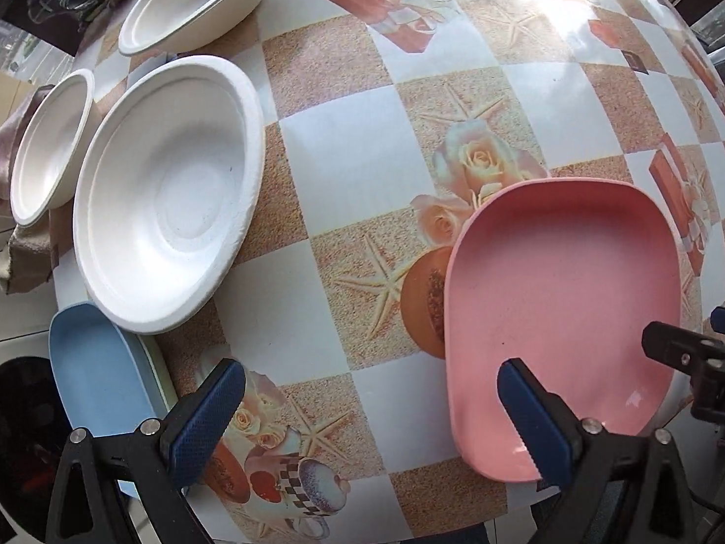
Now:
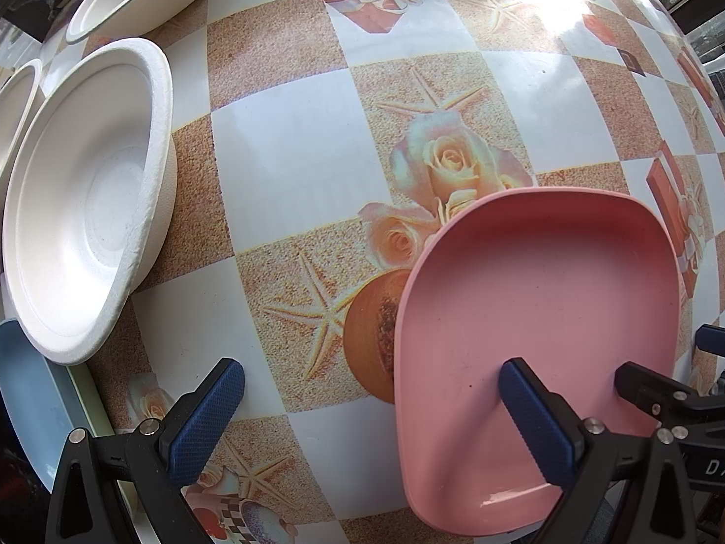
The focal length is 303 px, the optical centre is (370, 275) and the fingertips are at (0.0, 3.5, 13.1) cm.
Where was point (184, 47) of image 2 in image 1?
[242, 62]
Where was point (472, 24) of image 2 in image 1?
[492, 41]
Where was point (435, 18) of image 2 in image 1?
[461, 37]
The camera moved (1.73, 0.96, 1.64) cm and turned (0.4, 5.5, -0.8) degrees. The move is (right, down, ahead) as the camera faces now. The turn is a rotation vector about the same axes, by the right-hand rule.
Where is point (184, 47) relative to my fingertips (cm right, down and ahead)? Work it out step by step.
Match in image 1: (242, 62)
Lens distortion: too large to triangulate
Depth by eye ≈ 12.3 cm
Right of the camera ≈ -11.8 cm
Down from the camera ≈ -14.5 cm
Offset = (right, down, depth) − fingertips = (-11.8, -14.5, 12.3) − (0.0, 3.5, 13.1) = (-11.8, -18.0, -0.8) cm
Is that point where the fingertips would close? no
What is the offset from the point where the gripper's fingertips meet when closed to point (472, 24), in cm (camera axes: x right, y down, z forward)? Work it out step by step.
Match in image 1: (492, 41)
Lens distortion: too large to triangulate
Depth by eye ≈ 12.6 cm
Right of the camera ≈ 6.1 cm
Down from the camera ≈ -14.9 cm
Offset = (right, down, depth) − fingertips = (6.1, -14.9, 12.6) − (0.0, 3.5, 13.1) = (6.1, -18.4, -0.5) cm
Is that point where the fingertips would close? no
